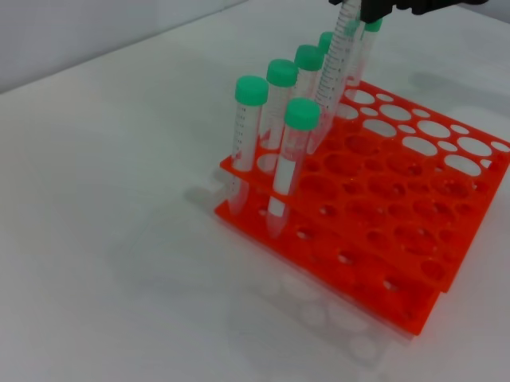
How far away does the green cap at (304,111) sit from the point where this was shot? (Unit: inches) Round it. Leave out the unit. 11
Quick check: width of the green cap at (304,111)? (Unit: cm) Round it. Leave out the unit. 2
